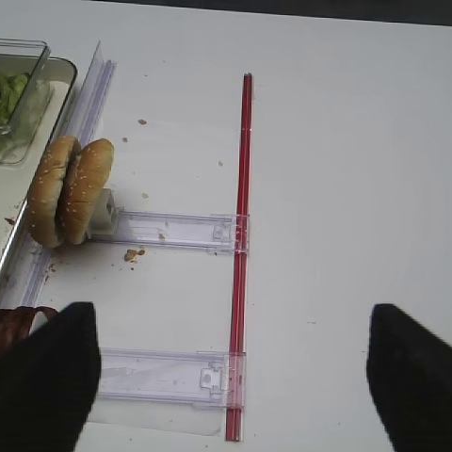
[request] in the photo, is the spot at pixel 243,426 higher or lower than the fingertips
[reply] In the photo, the spot at pixel 243,426 appears lower than the fingertips.
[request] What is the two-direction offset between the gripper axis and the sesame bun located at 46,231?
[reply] You'd move 137 mm left and 65 mm down.
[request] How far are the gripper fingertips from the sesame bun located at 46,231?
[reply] My estimate: 263 mm.
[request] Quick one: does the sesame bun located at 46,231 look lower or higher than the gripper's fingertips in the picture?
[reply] The sesame bun located at 46,231 is higher in the picture.
